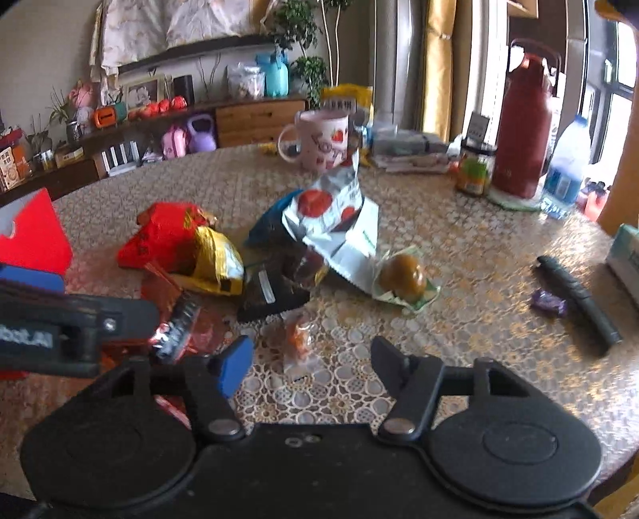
what's the real distance the spot at pixel (270, 40) to the spot at pixel (389, 70)
In centimeters, please. Tell me briefly. Answer: I'd say 73.5 cm.
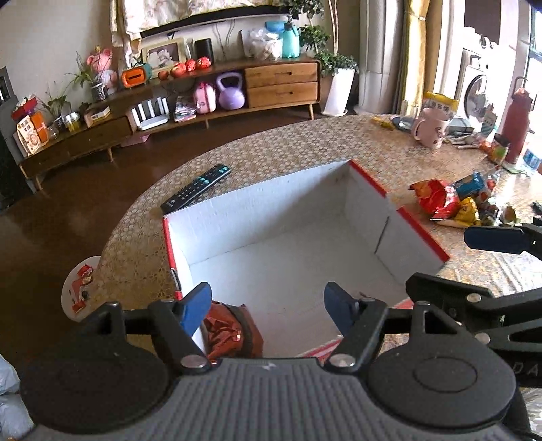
what's the real distance the spot at pixel (261, 268) to the spot at pixel (108, 288)
In centimeters, please. Tell me briefly. Answer: I'd say 26.5 cm.
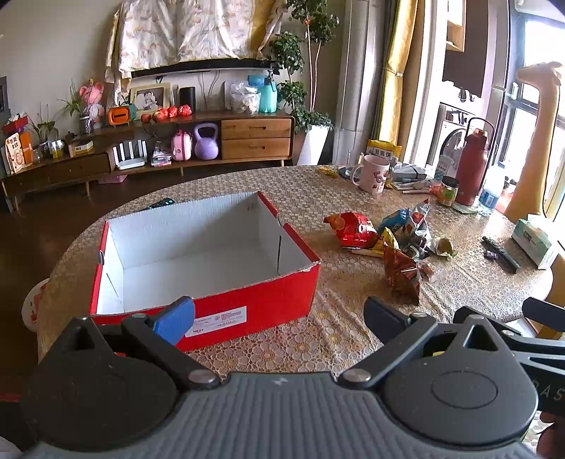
what's the real distance the spot at pixel (313, 87) to the spot at pixel (134, 186)
In centimeters, please. Tell me briefly. Answer: I'd say 158.8 cm.
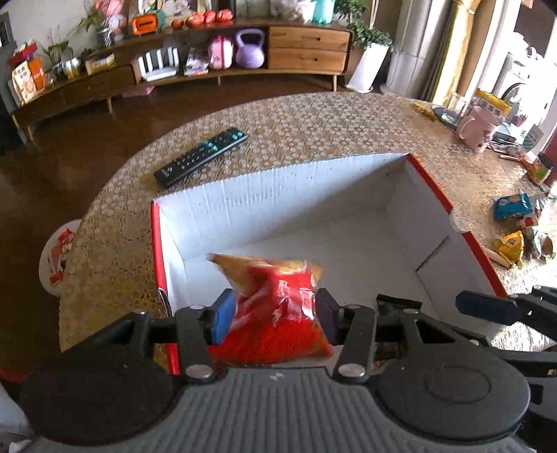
what's the real distance the spot at pixel (373, 58) to the spot at pixel (323, 100)
In centimeters, please. Tell me briefly. Answer: I'd say 132.1 cm.
